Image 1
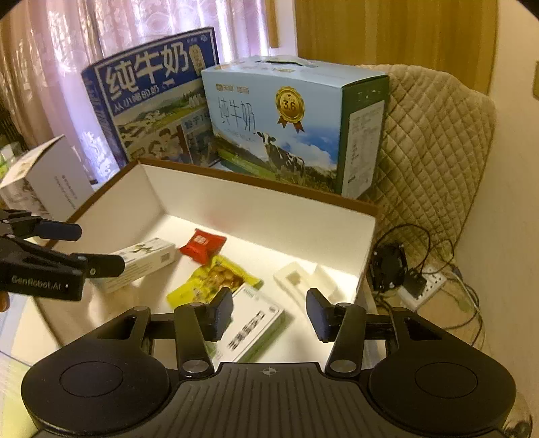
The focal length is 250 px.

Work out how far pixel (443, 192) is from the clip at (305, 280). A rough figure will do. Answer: 486mm.
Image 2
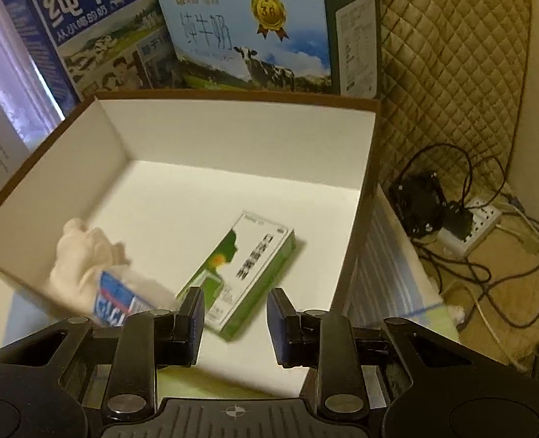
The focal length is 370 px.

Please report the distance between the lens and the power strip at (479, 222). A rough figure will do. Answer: 675mm.
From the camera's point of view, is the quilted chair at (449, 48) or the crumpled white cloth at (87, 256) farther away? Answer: The quilted chair.
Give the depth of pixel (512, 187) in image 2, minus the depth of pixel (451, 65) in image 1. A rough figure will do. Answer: 400mm.
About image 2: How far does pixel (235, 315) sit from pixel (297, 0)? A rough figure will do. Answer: 298mm.
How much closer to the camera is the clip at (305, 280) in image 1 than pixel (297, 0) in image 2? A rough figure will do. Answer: 46mm.
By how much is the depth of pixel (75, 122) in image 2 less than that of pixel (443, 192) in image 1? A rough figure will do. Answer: 128mm.
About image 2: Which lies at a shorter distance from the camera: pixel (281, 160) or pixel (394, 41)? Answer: Pixel (281, 160).
